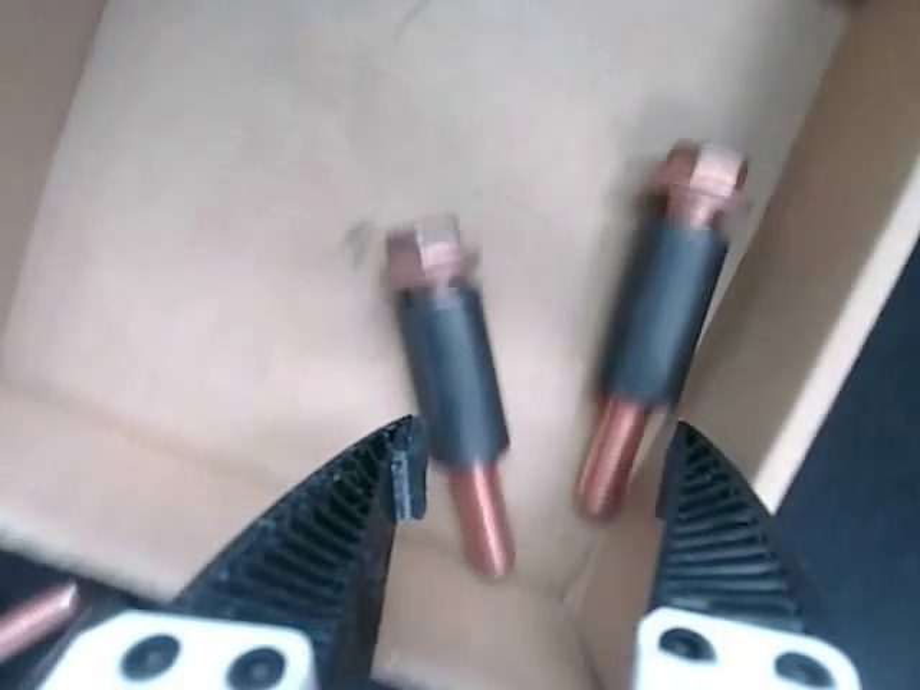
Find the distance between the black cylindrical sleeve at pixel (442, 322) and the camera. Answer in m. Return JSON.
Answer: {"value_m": 0.138}
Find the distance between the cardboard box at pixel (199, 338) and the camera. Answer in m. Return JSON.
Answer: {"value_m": 0.154}
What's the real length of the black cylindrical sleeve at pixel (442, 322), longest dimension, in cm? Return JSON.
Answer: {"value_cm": 3.9}
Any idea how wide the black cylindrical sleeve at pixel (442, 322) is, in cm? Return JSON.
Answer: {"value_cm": 1.8}
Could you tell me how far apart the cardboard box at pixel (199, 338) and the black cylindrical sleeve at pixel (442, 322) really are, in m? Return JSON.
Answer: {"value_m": 0.060}
